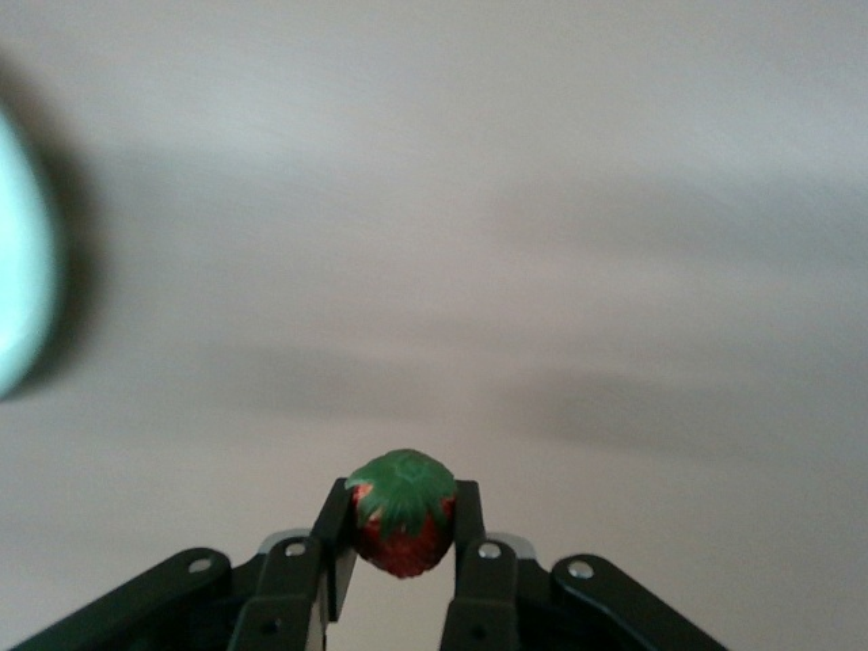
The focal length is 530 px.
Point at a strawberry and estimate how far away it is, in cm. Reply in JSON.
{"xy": [404, 488], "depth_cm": 14.1}
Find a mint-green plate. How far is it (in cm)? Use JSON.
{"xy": [29, 236], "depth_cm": 23.2}
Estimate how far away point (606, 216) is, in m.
0.22
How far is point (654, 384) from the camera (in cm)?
23.6
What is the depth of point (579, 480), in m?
0.26
